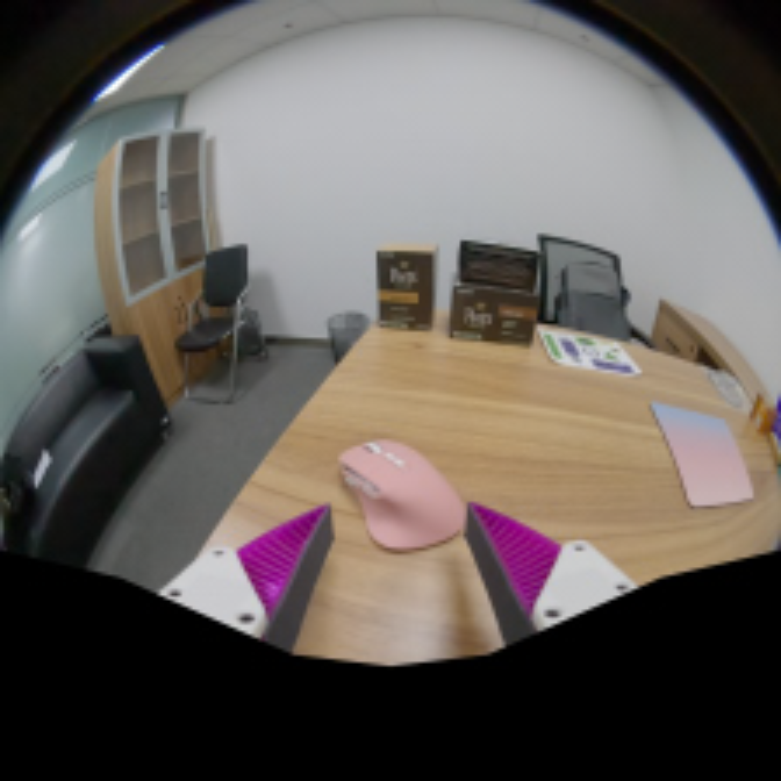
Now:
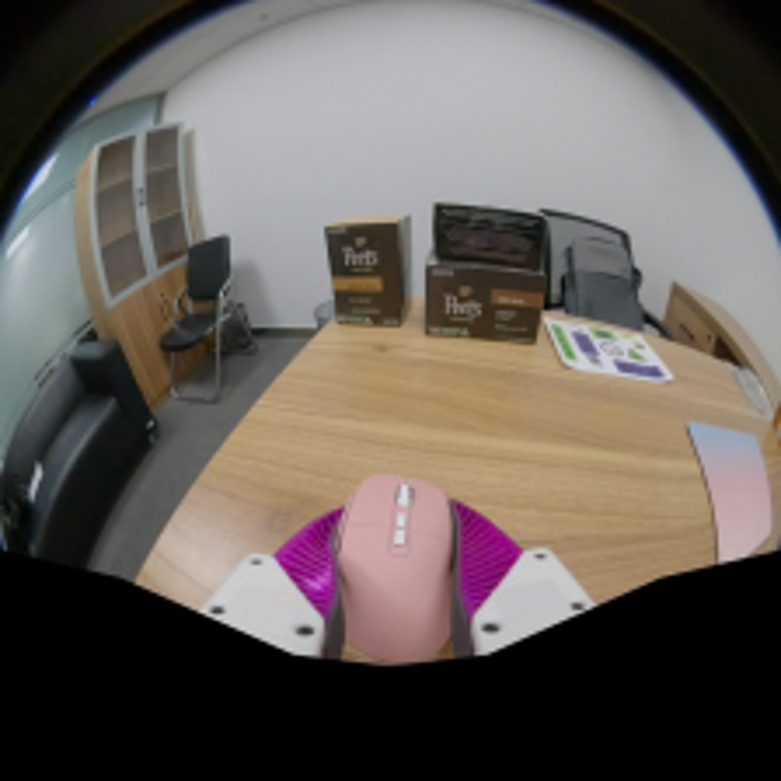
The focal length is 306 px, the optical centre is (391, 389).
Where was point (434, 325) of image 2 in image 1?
[456, 330]
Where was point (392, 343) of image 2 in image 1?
[425, 342]
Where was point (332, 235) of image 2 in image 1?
[383, 258]
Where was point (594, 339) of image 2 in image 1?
[577, 344]
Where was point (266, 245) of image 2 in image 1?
[282, 257]
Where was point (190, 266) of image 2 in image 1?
[207, 272]
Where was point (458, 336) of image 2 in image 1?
[474, 339]
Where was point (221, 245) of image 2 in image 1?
[239, 254]
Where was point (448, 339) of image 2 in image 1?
[466, 341]
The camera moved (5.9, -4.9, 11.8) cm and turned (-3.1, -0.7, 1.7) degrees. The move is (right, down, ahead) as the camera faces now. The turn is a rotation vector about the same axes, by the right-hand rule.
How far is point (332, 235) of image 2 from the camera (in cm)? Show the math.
Match in image 1: (383, 258)
Lens distortion: too large to triangulate
Depth by eye: about 34.6 cm
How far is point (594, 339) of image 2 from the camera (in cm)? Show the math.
Match in image 1: (577, 344)
Lens distortion: too large to triangulate
Depth by eye: about 37.5 cm
